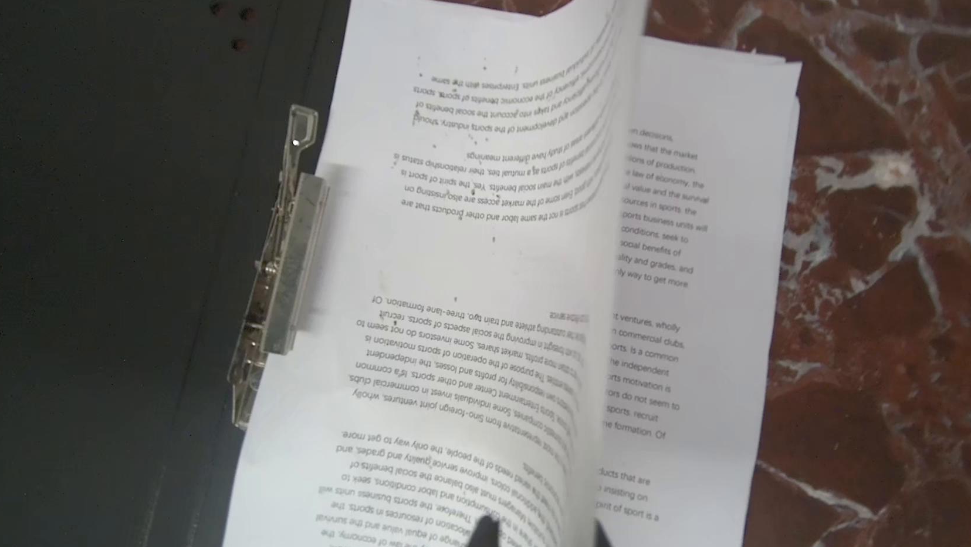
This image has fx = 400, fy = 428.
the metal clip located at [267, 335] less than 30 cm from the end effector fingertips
yep
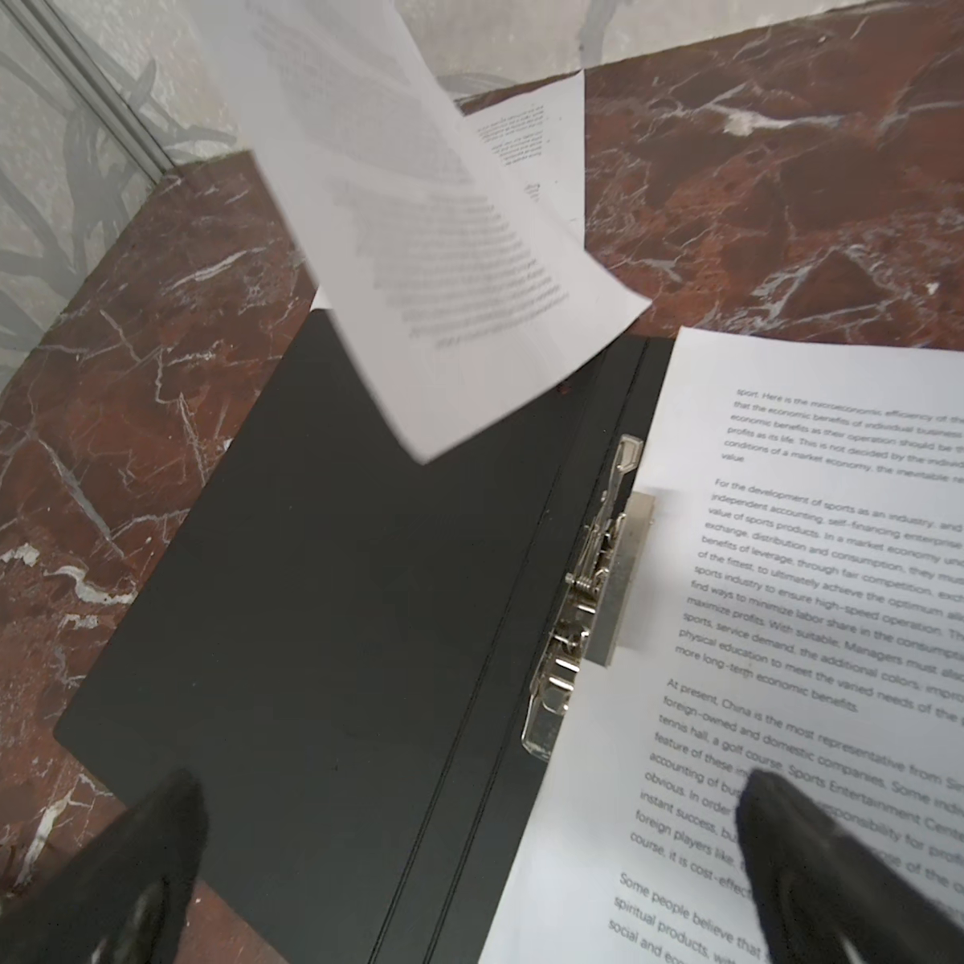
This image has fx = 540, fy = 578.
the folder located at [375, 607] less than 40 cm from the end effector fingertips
yep
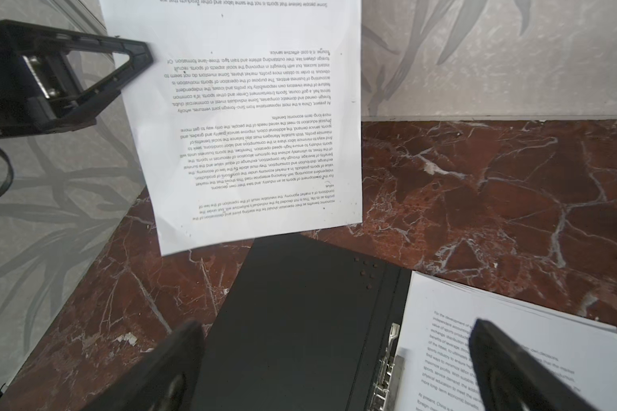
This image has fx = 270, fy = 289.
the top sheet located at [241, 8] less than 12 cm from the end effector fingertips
nope
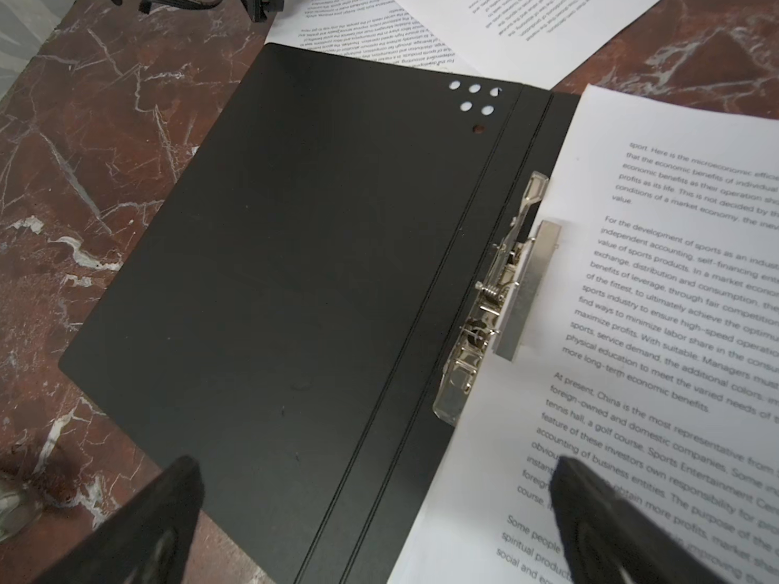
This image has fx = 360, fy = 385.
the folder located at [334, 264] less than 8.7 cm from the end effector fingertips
nope
